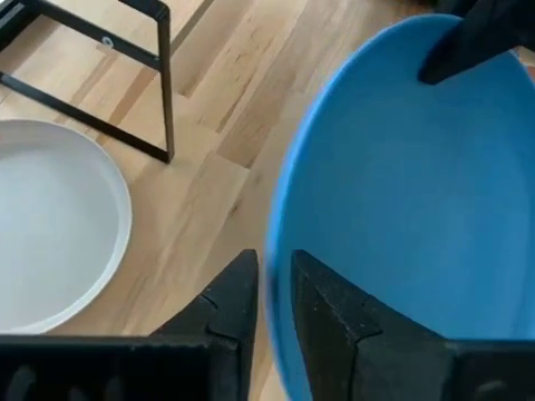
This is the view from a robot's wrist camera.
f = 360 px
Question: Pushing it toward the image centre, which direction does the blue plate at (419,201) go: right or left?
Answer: left

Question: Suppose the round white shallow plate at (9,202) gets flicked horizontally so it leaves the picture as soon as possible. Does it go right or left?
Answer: left

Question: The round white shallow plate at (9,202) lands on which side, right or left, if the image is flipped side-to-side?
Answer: right

